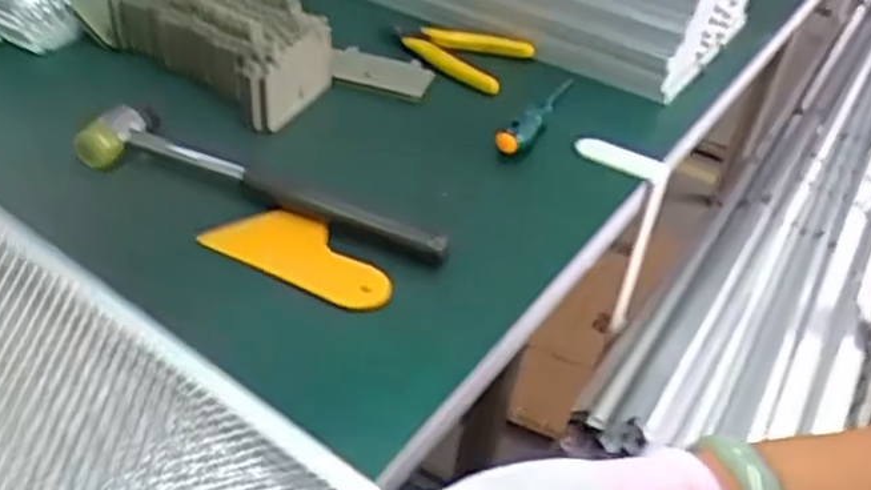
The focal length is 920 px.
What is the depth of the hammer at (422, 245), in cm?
54.5
